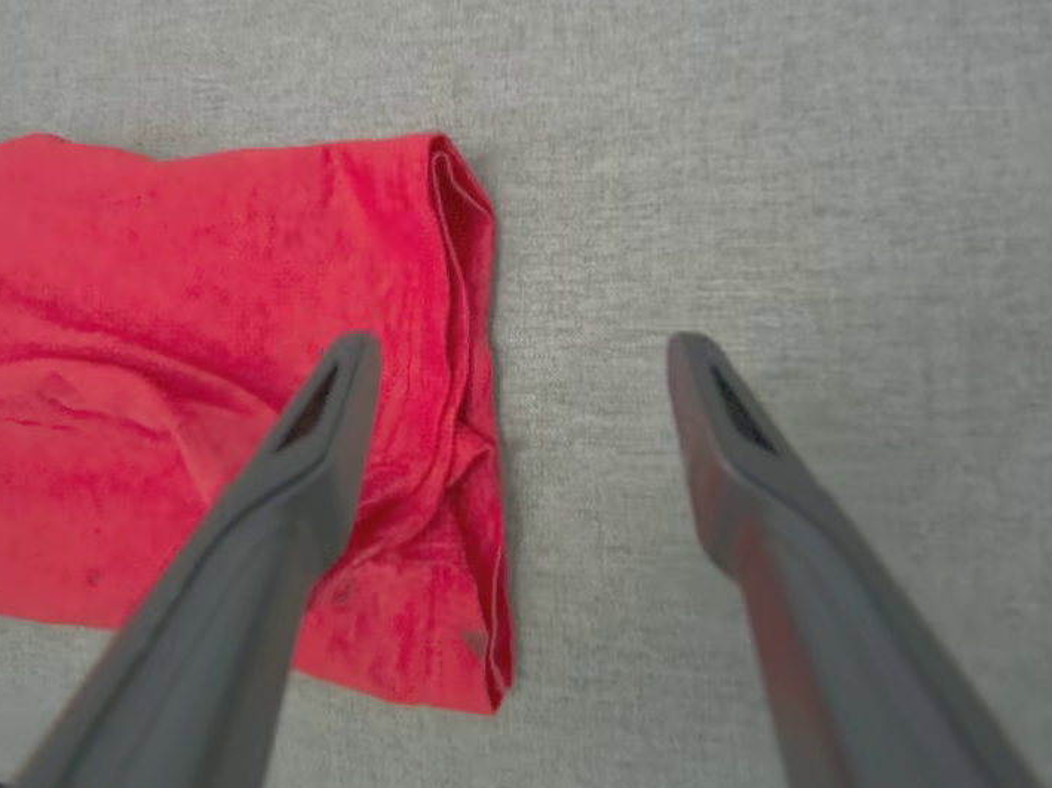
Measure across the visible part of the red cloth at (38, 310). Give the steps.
True size: about 14.1 cm
Edges: (34, 617), (41, 135)
Apparent size = sqrt((41 - 34)^2 + (617 - 135)^2) = 482 px
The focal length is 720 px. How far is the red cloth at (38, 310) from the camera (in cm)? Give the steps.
Depth = focal length * true size / apparent size = 720 * 14.1 / 482 = 21.1 cm
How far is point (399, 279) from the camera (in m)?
0.181
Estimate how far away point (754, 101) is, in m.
0.175
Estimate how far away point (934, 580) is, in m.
0.152
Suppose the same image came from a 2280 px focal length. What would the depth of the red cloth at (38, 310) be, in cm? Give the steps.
Depth = focal length * true size / apparent size = 2280 * 14.1 / 482 = 66.7 cm
